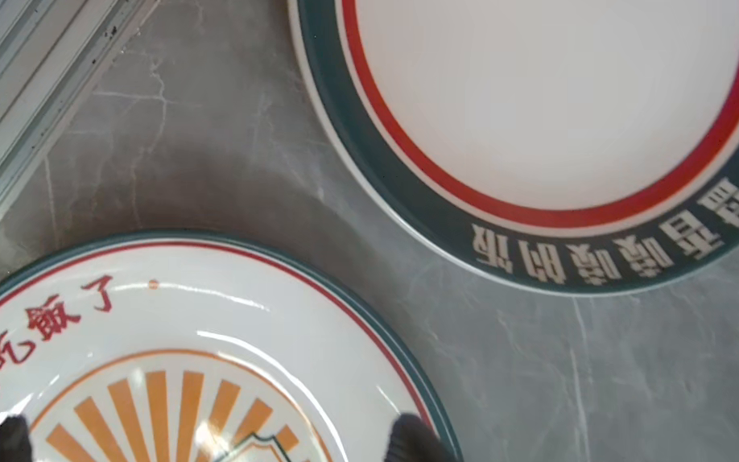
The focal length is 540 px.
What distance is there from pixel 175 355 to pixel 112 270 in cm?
4.0

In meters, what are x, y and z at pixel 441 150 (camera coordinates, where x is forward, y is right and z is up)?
(0.210, 0.024, 0.028)

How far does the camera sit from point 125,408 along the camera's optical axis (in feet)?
0.62

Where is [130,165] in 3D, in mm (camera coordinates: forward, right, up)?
(184, -87, 21)

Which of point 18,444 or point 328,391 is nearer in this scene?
point 18,444

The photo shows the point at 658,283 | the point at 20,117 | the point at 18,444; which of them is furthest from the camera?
the point at 658,283

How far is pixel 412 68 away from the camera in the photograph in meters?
0.20

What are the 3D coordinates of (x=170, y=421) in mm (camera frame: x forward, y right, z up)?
(194, -72, -64)

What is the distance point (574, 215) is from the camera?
0.735ft

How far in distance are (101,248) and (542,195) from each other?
0.16 metres

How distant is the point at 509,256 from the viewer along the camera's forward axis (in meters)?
0.21

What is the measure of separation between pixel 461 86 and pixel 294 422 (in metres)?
0.13

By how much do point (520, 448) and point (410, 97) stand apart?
129 mm

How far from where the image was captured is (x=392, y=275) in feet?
0.72

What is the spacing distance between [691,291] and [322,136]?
152 millimetres

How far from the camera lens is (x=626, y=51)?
23.1cm

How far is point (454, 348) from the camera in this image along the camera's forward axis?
229mm

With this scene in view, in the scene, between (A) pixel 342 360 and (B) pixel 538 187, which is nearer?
(A) pixel 342 360

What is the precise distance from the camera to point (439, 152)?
0.21 metres

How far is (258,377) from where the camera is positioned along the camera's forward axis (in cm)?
20.3

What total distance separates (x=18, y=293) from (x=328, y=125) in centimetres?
11.4

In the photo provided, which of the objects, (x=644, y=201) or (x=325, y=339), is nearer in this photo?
(x=325, y=339)

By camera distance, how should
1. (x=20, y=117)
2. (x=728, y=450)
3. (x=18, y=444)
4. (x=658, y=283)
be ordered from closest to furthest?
1. (x=18, y=444)
2. (x=20, y=117)
3. (x=658, y=283)
4. (x=728, y=450)
